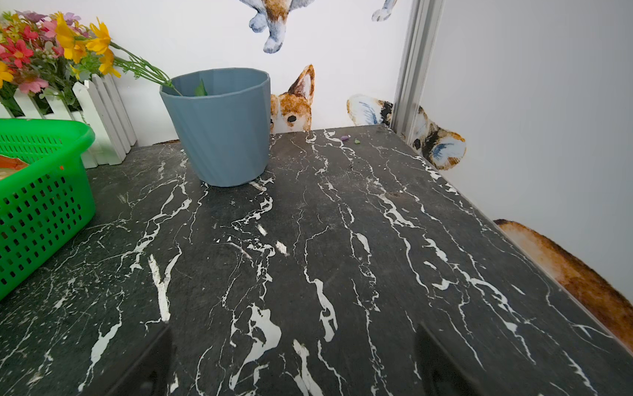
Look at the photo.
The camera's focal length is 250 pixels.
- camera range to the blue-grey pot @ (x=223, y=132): 11.0 in
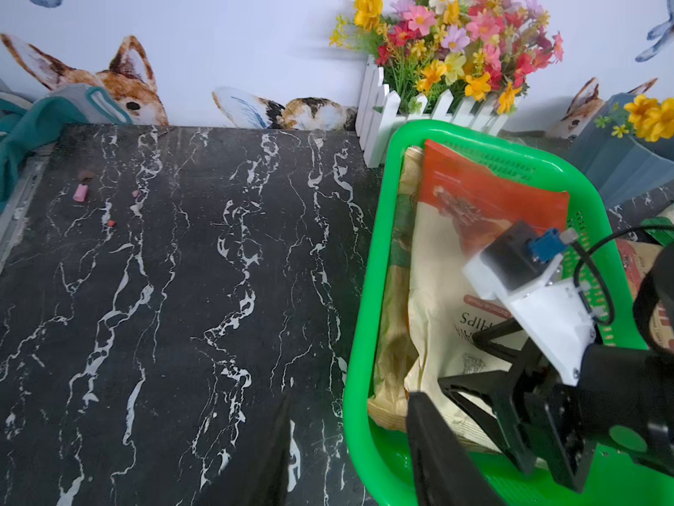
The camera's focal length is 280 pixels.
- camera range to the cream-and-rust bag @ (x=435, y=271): 10.9 in
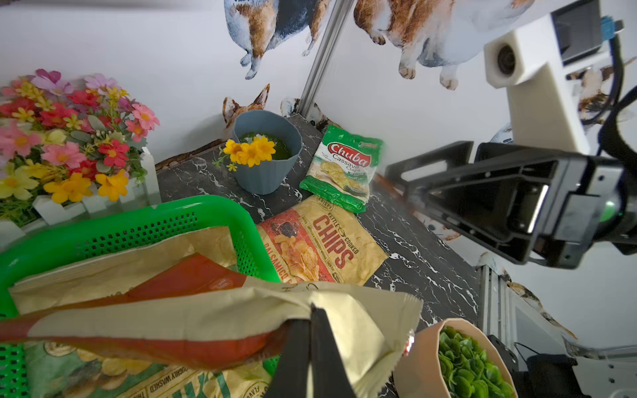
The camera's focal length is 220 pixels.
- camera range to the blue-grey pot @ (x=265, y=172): 16.5 in
